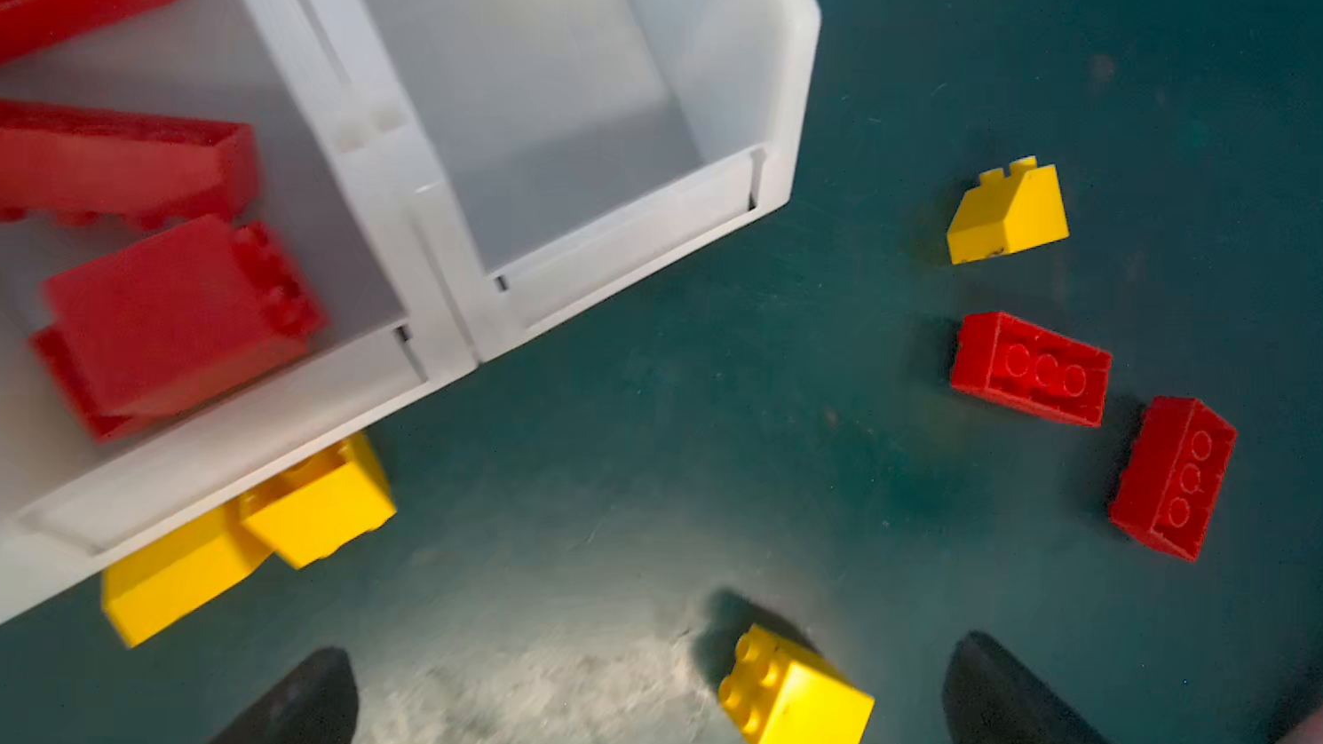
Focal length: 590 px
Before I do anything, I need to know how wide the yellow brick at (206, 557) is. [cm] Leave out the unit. 2.0
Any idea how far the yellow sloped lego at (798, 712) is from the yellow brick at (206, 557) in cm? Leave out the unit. 19.1
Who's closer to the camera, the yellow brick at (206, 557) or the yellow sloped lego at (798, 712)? yellow brick
